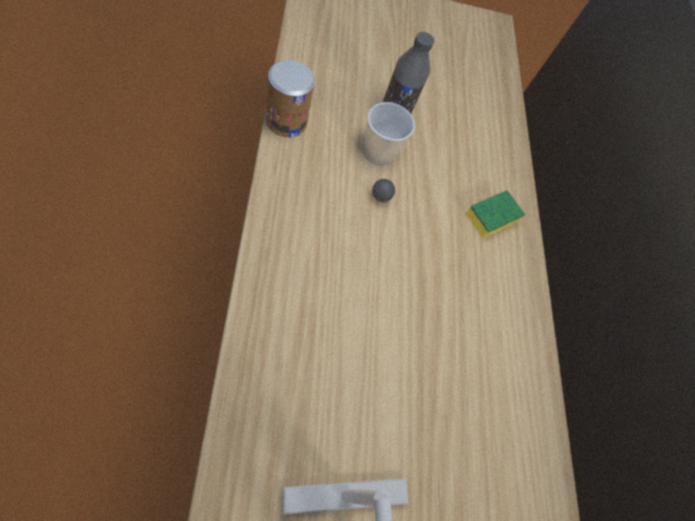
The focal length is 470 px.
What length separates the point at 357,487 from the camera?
603 mm

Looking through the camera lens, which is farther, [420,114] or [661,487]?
[420,114]

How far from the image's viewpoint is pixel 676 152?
2.540 ft

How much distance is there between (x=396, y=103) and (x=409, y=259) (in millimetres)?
277

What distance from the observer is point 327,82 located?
2.975 ft

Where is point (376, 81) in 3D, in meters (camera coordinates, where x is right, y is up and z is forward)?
(0.058, 0.355, 0.935)

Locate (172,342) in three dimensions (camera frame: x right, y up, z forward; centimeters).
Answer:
(-50.4, -23.6, 136.0)

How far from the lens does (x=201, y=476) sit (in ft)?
1.917

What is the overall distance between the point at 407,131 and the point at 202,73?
1.287 meters

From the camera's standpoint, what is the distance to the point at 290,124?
797mm

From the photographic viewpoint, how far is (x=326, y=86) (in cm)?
90.2

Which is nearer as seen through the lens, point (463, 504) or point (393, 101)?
point (463, 504)

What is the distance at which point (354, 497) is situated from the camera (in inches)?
20.77

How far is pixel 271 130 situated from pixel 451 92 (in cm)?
39.0

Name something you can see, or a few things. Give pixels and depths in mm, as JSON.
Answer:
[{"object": "bottle", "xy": [410, 73], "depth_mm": 768}, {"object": "cup", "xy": [388, 126], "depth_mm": 837}, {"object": "ball", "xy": [383, 190], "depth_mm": 781}, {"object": "sponge", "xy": [494, 214], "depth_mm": 816}]

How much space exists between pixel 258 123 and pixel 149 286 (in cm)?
72.4

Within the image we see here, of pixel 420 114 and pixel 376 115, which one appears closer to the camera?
pixel 376 115

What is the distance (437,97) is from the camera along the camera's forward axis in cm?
94.9
